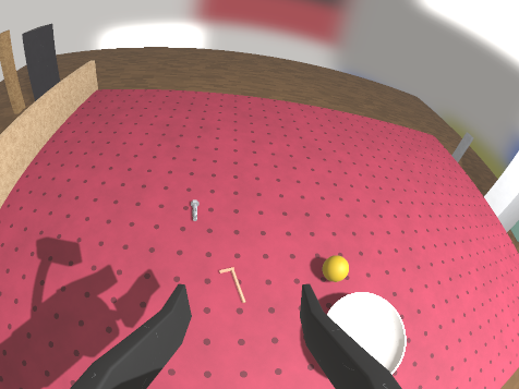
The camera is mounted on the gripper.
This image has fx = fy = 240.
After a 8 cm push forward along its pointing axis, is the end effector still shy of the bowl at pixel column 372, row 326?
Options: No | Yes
Yes
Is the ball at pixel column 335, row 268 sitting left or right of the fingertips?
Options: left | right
right
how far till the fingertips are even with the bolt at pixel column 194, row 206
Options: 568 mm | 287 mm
287 mm
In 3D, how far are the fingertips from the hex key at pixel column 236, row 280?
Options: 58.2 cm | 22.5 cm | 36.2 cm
22.5 cm
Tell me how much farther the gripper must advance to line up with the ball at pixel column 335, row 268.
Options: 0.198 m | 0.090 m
0.198 m
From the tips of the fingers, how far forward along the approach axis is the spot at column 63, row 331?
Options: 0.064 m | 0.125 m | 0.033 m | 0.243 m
0.064 m
